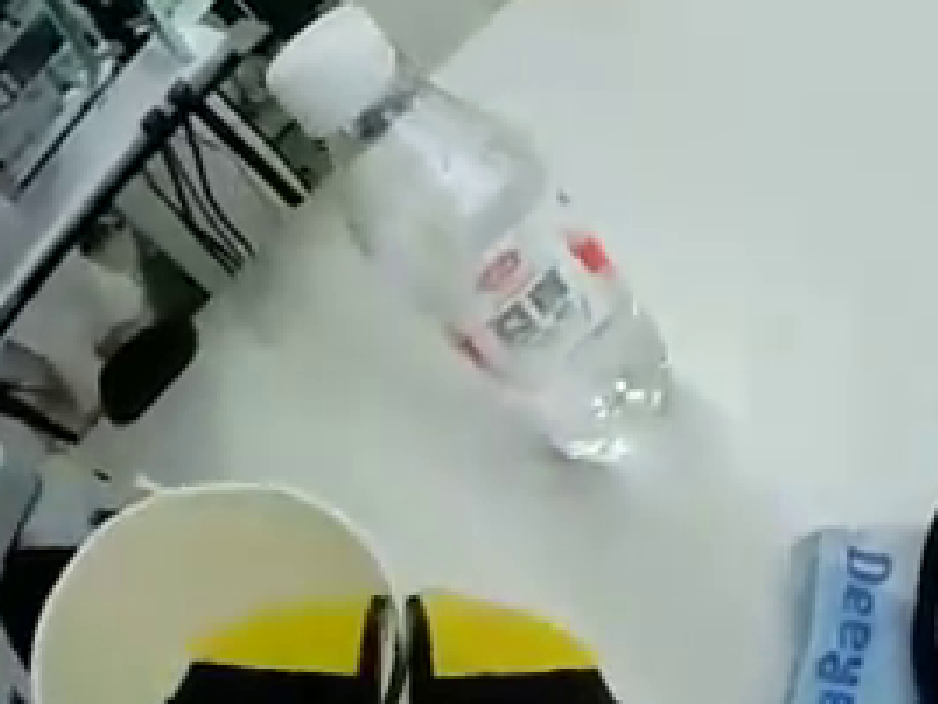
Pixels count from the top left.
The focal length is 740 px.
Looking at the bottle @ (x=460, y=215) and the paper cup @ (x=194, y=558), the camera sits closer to the paper cup.
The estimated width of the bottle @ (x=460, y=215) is 5.1 cm.
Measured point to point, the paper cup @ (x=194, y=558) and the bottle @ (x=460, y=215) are 10.6 cm apart.
